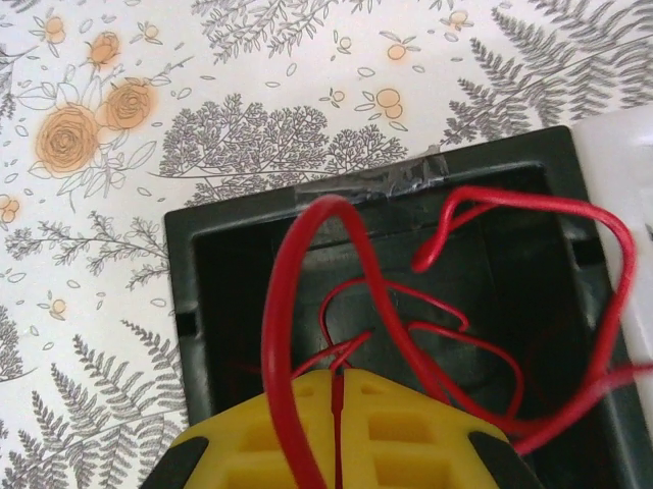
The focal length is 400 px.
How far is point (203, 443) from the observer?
62 millimetres

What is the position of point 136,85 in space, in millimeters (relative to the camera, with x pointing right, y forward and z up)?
(-107, 218, 89)

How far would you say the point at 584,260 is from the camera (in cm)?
10.1

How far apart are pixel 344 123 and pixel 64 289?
0.173 meters

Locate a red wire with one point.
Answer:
[278, 306]

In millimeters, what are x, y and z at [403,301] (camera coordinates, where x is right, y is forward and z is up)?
(34, 182, -26)

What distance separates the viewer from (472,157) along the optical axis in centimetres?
10.9

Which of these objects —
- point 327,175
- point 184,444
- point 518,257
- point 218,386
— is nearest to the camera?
point 184,444

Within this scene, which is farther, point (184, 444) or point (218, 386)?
point (218, 386)

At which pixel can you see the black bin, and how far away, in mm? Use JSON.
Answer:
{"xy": [192, 267], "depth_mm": 118}

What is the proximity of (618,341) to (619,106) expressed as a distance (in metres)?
0.131

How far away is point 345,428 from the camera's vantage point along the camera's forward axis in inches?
2.58

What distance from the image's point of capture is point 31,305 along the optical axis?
0.215 meters

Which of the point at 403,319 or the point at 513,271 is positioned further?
the point at 403,319

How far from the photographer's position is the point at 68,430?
8.02 inches

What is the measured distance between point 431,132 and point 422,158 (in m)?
0.087

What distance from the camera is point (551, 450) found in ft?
0.460

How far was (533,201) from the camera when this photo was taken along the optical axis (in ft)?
0.317

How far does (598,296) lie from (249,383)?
0.108 m
